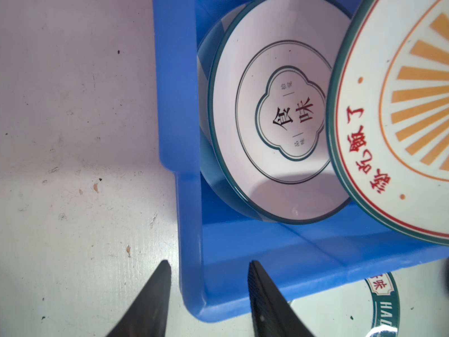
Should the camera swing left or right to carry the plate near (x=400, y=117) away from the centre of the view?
left
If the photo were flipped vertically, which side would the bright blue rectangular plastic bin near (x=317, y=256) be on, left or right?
right
